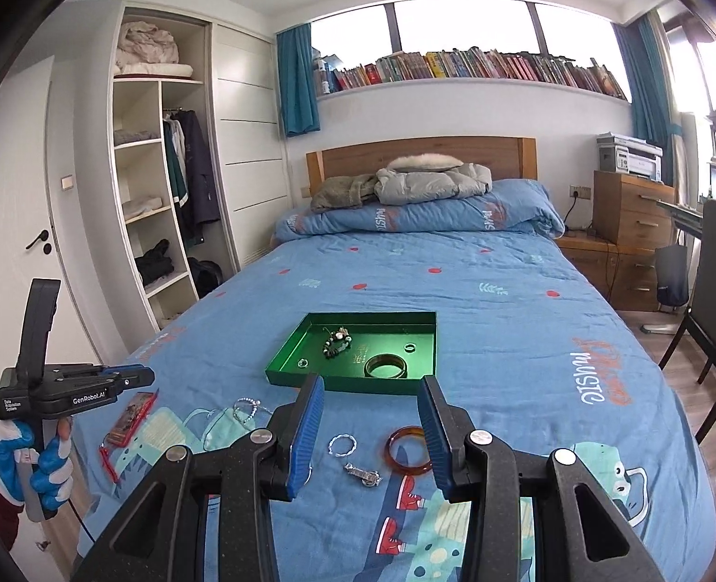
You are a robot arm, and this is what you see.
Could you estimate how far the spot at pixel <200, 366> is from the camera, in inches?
23.0 inches, roughly.
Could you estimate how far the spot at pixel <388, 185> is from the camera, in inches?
55.3 inches, roughly.
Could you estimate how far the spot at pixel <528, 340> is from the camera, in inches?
20.1 inches, roughly.
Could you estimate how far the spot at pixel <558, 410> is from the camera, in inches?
13.1 inches, roughly.
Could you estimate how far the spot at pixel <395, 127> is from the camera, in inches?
67.4 inches, roughly.
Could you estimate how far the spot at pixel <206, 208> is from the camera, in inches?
56.5 inches, roughly.
